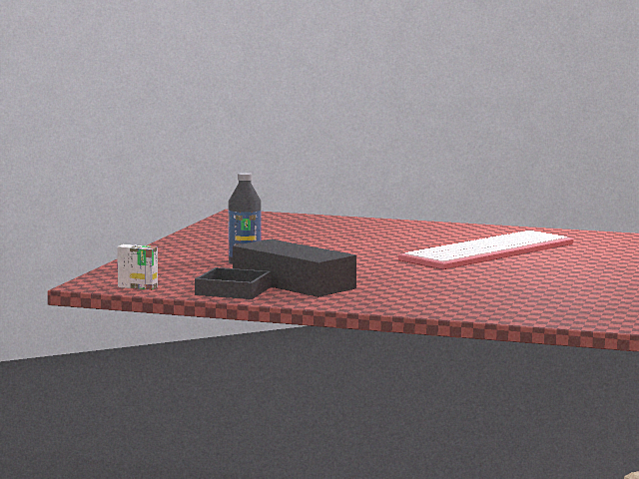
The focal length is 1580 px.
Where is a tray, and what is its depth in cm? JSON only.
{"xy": [233, 283], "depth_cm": 298.5}
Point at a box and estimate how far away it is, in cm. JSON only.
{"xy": [137, 266], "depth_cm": 305.3}
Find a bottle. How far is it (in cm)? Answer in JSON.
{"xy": [244, 214], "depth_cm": 327.7}
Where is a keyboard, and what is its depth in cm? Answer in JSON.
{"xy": [484, 249], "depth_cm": 339.8}
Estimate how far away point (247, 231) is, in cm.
328.5
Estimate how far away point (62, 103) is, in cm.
536.6
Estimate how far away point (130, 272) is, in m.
3.060
